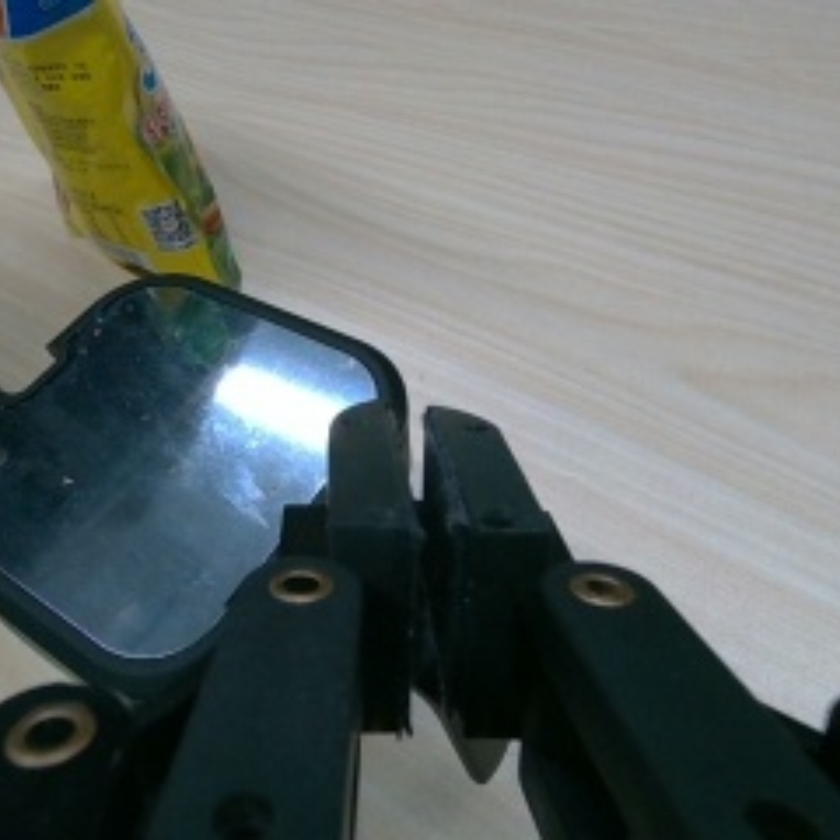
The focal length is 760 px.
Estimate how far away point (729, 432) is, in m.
0.22
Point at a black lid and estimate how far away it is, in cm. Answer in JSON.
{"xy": [141, 488], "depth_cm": 12.0}
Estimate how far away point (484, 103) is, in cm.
34.3
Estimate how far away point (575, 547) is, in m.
0.21
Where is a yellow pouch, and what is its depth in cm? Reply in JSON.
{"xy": [99, 120], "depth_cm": 22.1}
